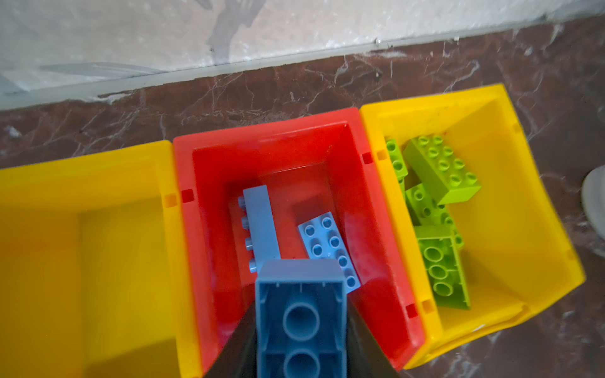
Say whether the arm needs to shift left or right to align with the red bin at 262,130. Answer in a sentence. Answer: The red bin at 262,130 is positioned to the gripper's left.
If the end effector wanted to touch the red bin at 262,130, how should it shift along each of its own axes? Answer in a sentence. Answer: The TCP reaches the red bin at 262,130 after a tool-frame translation of 24 mm left, 58 mm up and 72 mm forward.
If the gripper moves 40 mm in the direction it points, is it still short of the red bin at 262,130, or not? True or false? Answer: true
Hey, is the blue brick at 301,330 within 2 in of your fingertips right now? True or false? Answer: true
